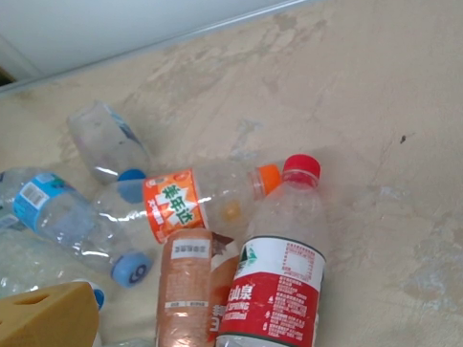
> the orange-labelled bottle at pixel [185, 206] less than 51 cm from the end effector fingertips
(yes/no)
yes
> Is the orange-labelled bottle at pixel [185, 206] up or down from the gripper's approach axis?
down
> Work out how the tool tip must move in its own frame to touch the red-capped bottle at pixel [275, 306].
left by 0.5 cm, down by 10.7 cm, forward by 9.7 cm
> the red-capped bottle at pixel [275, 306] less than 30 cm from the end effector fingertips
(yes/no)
yes
